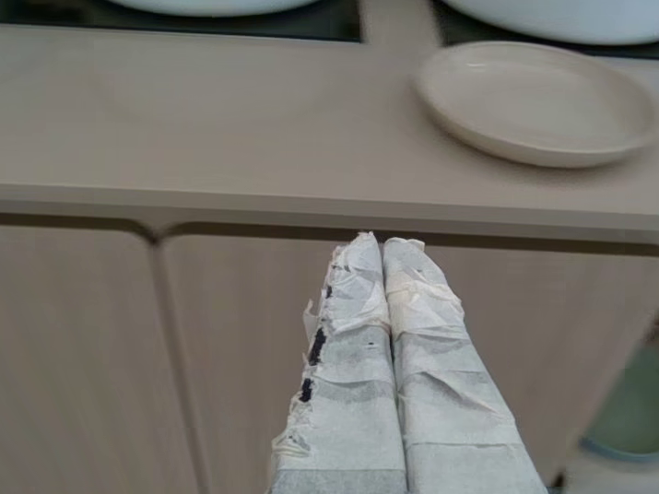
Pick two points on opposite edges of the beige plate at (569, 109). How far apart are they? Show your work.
Real size: about 19.4 cm
Edge pixels: (417, 82), (657, 126)
Size in pixels = sqrt((657 - 417)^2 + (126 - 82)^2) = 244 px
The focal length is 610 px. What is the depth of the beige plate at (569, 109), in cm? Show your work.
Distance from the camera = focal length * real size / size in pixels = 610 * 19.4 / 244 = 48.5 cm
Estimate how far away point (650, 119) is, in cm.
48.2
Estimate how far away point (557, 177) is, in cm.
45.8
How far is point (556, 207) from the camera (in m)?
0.433
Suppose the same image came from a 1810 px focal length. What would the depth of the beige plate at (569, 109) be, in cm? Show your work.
Distance from the camera = focal length * real size / size in pixels = 1810 * 19.4 / 244 = 143.9 cm
